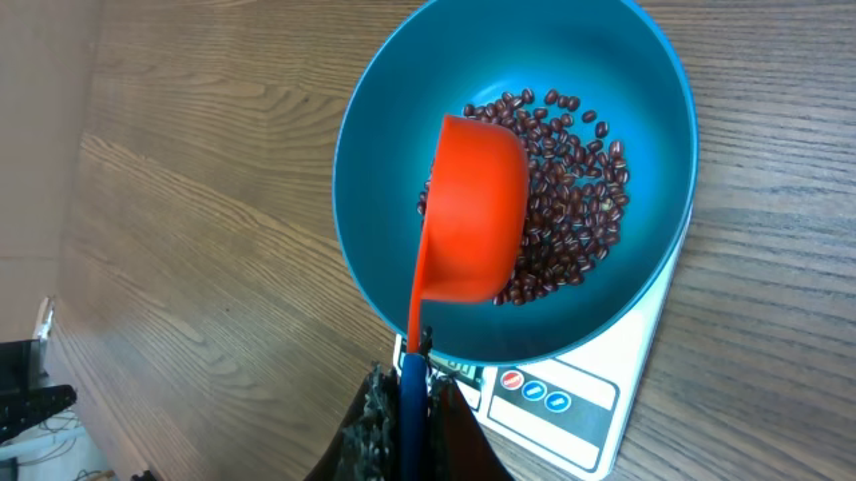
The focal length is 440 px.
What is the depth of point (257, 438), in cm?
42.1
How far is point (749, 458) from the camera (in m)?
0.210
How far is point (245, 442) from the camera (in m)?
0.432
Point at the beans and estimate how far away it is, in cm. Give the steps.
Location: (582, 201)
Edges: (541, 108), (569, 284)
Span in pixels = √((569 − 541)² + (284 − 108)²) = 178 px
True span ≈ 9.3 cm
Distance from the camera = focal length × true span ÷ span in pixels = 440 × 9.3 ÷ 178 = 23.0 cm
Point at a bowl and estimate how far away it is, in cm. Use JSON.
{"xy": [376, 134], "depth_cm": 24.1}
